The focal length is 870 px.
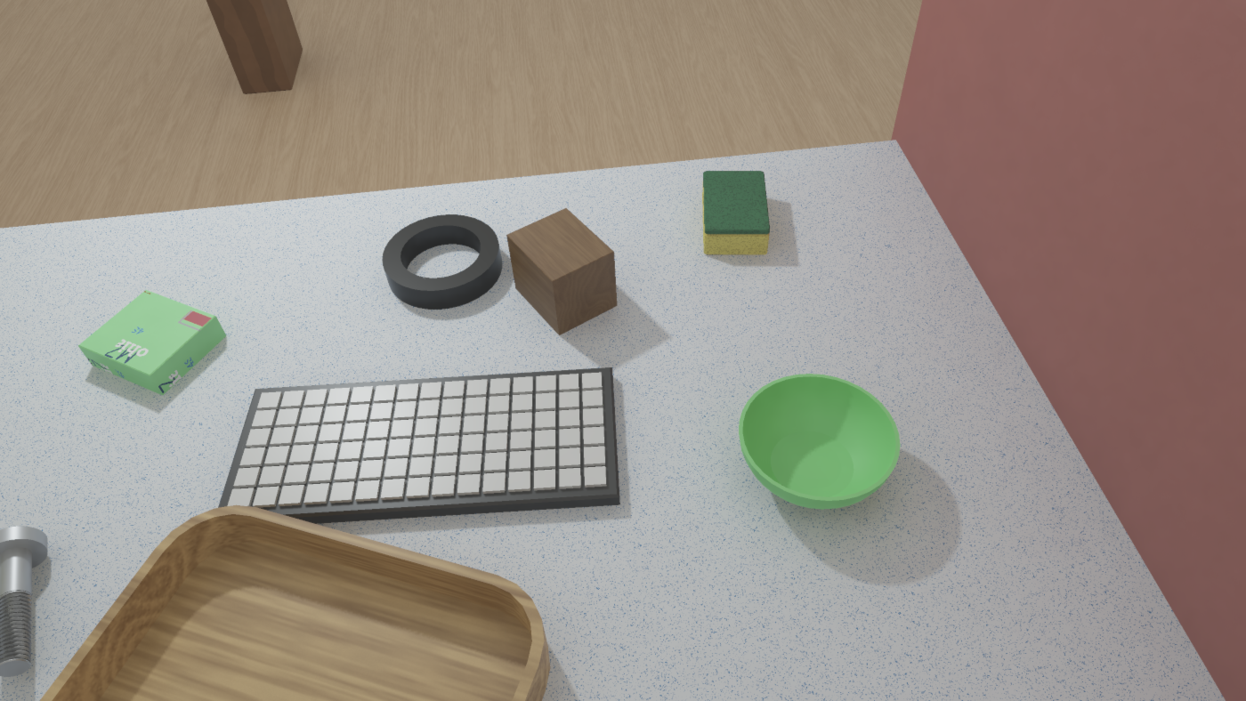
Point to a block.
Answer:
[563, 270]

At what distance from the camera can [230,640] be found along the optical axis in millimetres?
589

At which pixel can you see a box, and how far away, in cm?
(153, 342), 75.1 cm

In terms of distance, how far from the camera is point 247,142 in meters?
2.09

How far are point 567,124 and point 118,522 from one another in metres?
1.60

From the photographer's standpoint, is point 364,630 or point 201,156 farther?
point 201,156

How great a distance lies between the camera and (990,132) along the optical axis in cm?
75.5

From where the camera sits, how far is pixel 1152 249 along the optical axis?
1.846 feet

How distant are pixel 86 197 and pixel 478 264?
1596 mm

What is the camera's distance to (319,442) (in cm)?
68.7

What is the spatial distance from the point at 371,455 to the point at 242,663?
16.8 cm

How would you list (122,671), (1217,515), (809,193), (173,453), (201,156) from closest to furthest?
(1217,515), (122,671), (173,453), (809,193), (201,156)

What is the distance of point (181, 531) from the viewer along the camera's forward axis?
0.60 metres

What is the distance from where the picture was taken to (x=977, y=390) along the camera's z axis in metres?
0.72

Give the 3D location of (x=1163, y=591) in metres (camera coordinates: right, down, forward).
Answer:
(0.367, 0.163, 0.590)

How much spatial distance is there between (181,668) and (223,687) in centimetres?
3.5

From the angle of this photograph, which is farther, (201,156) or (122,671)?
(201,156)

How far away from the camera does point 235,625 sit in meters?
0.60

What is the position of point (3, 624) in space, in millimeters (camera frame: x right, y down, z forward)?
(-410, 182, 575)
